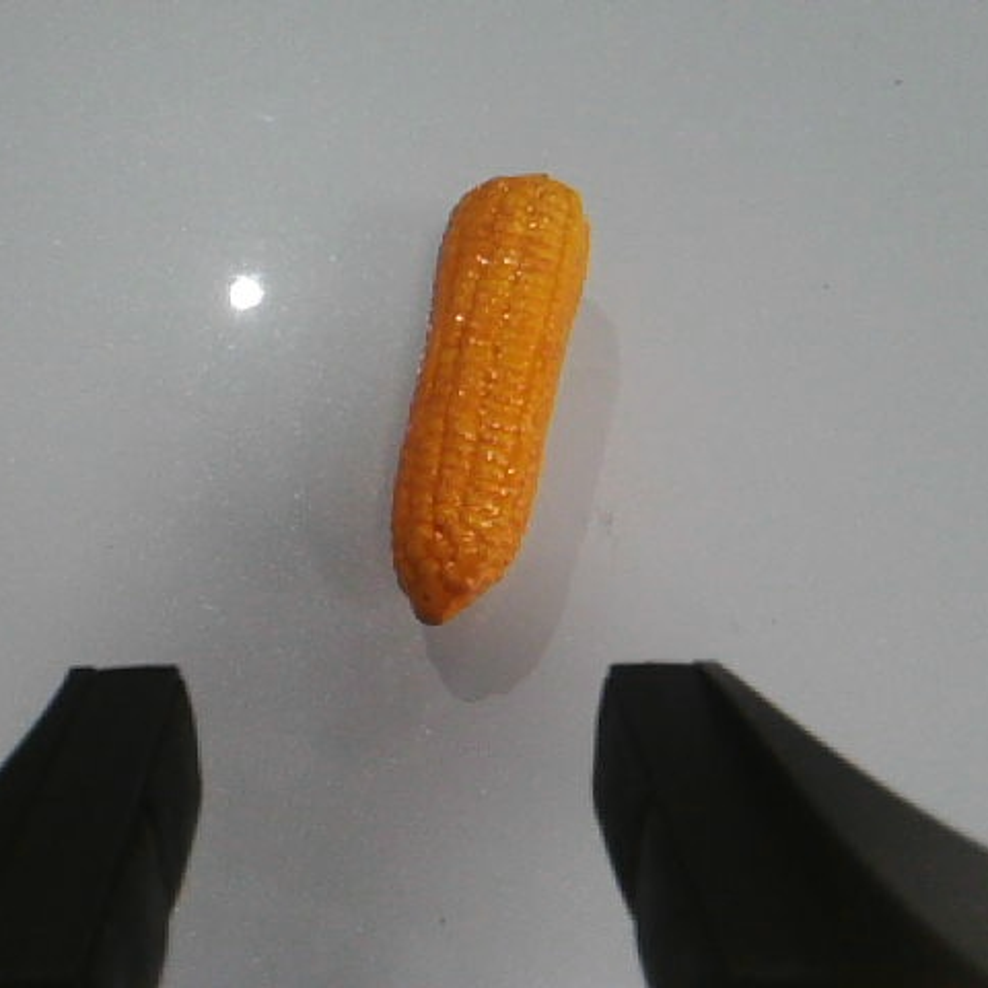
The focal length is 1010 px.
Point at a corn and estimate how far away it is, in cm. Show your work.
Pixel: (511, 268)
Endpoints: (443, 619), (529, 175)
Span in the image = sqrt((529 - 443)**2 + (619 - 175)**2) = 452 px
Real span ~ 13.1 cm
Depth = focal length * real span / span in the image = 1010 * 13.1 / 452 = 29.3 cm
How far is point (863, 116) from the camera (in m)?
0.34
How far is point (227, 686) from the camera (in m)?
0.29
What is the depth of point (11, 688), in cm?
30.0
